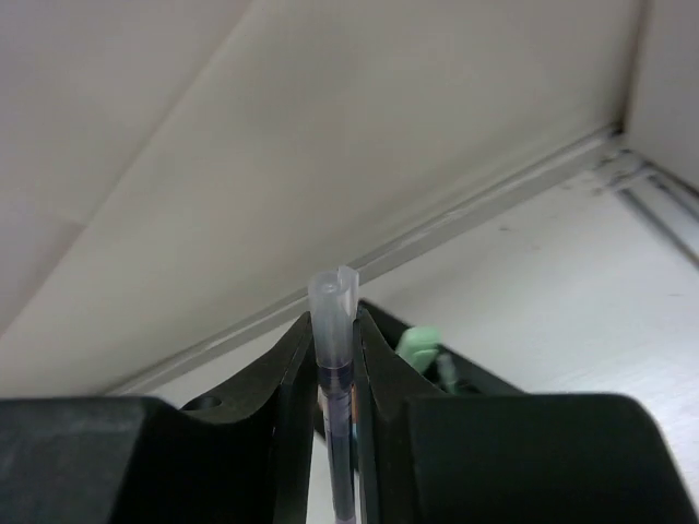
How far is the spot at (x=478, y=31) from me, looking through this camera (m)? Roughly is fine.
0.37 meters from the camera.

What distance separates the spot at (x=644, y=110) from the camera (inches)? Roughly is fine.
The spot at (x=644, y=110) sits about 17 inches away.

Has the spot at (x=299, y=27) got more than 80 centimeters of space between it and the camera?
no

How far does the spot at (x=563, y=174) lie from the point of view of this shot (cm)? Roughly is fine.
Roughly 50 centimeters from the viewpoint.

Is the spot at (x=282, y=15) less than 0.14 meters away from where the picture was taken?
no

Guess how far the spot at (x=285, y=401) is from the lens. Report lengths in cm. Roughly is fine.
That's 8 centimeters.

